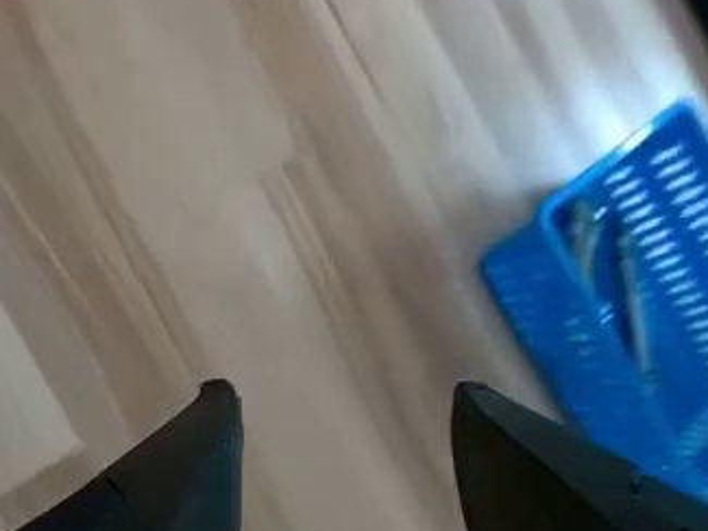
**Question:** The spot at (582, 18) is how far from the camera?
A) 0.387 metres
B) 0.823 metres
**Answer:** A)

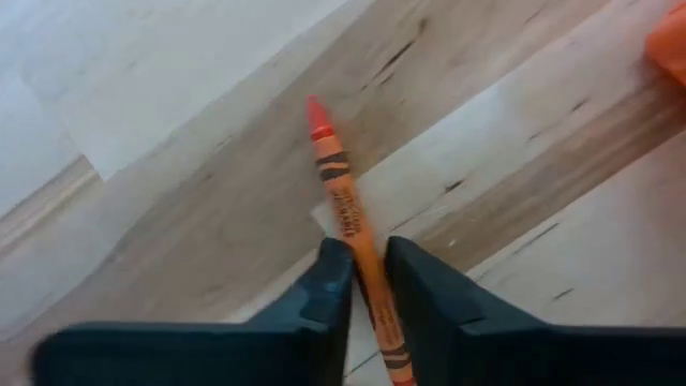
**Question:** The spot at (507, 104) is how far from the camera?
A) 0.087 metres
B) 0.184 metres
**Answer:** A)

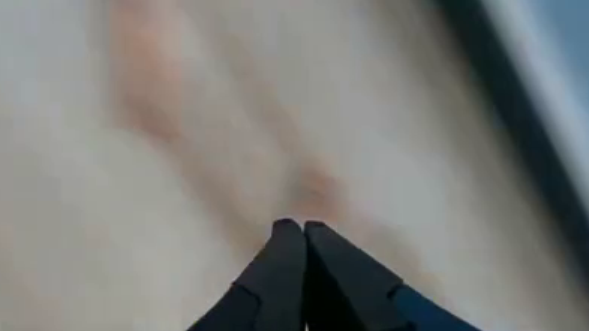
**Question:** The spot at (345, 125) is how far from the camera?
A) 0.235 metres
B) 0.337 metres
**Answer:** A)

